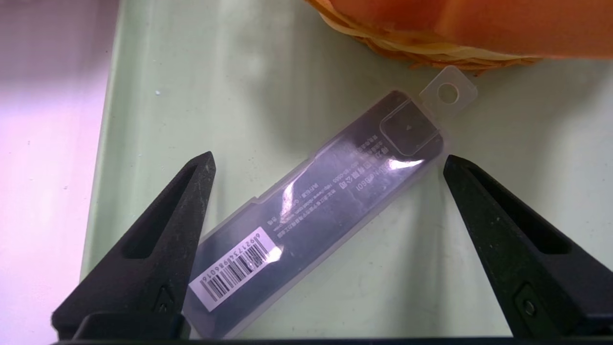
How far is the spot at (242,289) from where the picture was taken?
1) 0.215 meters 2) 0.115 meters 3) 0.033 meters 4) 0.062 meters
2)
Depth estimate for the slim grey case at pixel (315,215), please.
1) 0.420 meters 2) 0.120 meters 3) 0.785 meters 4) 0.224 meters
2)
Is the spot at (259,139) or is the spot at (287,228) the farther one from the camera?
1) the spot at (287,228) 2) the spot at (259,139)
2)
Please tell me the depth of the spot at (354,92) as seen from the camera.
1) 0.144 meters 2) 0.054 meters 3) 0.088 meters
1)
How far does the camera sit from the spot at (134,42)?
1) 0.052 meters 2) 0.088 meters 3) 0.148 meters 4) 0.031 meters
3)
